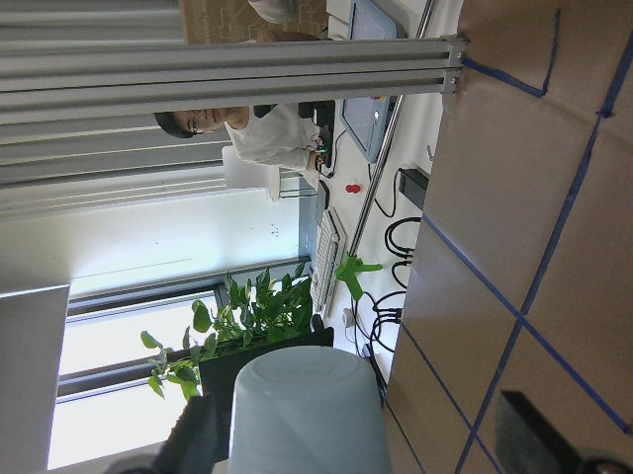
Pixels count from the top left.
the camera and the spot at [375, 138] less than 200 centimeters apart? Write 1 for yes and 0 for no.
1
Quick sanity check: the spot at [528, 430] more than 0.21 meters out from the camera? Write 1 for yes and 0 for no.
0
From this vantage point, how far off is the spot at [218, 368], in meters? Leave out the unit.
1.009
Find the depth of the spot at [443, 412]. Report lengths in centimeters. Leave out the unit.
77.0
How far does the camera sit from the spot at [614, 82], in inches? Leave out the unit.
15.4
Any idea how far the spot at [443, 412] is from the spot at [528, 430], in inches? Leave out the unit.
28.0
